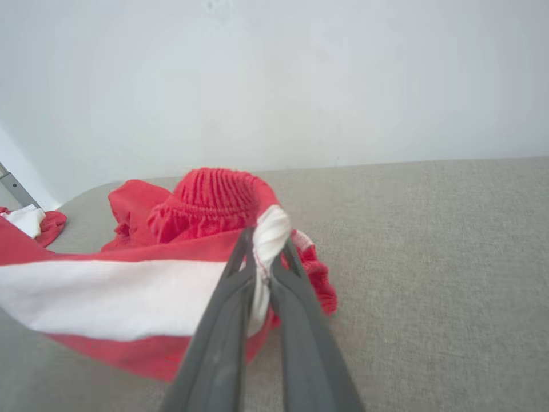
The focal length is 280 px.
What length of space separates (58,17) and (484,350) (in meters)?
0.934

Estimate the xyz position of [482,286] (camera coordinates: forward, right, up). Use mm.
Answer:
(185, 146, -56)

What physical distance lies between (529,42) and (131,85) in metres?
0.737

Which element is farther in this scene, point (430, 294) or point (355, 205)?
point (355, 205)

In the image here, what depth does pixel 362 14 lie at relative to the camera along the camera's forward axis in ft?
1.401

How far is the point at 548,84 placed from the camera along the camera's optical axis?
1.247 ft

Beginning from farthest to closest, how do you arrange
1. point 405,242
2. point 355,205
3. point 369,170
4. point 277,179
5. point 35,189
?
point 35,189 → point 277,179 → point 369,170 → point 355,205 → point 405,242

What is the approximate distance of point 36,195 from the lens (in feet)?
3.773

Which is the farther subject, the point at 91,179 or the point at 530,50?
the point at 91,179

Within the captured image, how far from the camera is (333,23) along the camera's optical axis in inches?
17.64

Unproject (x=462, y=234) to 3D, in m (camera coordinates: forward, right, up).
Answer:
(0.228, 0.159, -0.024)

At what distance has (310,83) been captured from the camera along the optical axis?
50.8 cm

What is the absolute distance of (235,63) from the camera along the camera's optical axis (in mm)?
540

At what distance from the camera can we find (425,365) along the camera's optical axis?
0.156m

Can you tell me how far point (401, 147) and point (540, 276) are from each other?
1.190ft

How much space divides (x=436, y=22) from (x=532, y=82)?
0.527 ft

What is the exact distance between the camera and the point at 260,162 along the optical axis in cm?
63.9
